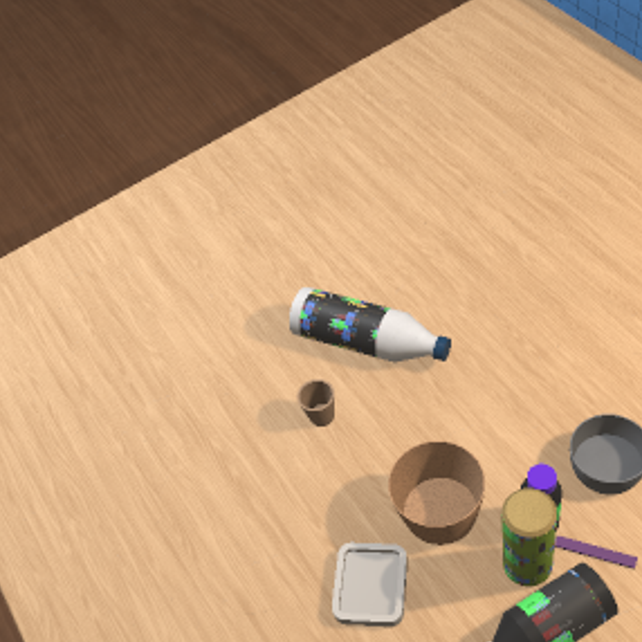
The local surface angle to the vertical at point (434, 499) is 90°.
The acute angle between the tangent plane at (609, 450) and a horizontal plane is 0°.
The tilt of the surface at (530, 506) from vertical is 89°.
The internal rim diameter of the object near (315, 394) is 40mm.
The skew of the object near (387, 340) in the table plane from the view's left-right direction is 25°.
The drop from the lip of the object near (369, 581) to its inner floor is 8mm.
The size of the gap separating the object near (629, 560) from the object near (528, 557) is 11mm.
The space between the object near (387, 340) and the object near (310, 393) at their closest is 68mm.
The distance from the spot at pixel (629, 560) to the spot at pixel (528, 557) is 137mm.
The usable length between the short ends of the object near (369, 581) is 75mm.
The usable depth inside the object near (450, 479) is 66mm.
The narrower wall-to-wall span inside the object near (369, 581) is 62mm.
